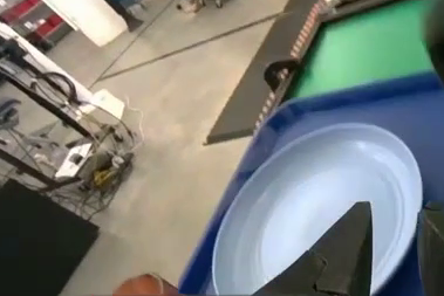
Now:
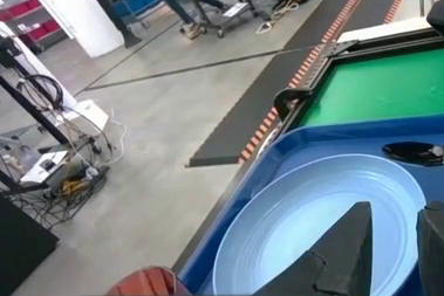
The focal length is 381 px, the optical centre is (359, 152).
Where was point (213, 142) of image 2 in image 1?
[227, 116]
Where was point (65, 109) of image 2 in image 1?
[81, 103]
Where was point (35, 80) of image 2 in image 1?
[48, 77]
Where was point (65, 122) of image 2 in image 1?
[83, 115]
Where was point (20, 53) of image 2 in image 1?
[26, 53]
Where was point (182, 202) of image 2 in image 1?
[205, 180]
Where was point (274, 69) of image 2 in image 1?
[276, 34]
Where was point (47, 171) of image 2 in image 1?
[77, 165]
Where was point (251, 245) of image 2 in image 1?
[250, 230]
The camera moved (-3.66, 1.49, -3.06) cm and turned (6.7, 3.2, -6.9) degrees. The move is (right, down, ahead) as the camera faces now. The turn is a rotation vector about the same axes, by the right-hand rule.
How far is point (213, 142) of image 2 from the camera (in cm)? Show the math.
In image 1: (227, 116)
Lens distortion: small
Without the rotation = (227, 116) rotated by (-6.7, -3.2, 6.9) degrees = (206, 143)
Disparity in x = 206 - 213 = -7 px, too small to triangulate
Depth ~ 260.0 cm
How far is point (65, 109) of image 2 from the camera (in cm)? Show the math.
In image 1: (81, 103)
Lens distortion: too large to triangulate
Depth ~ 320.0 cm
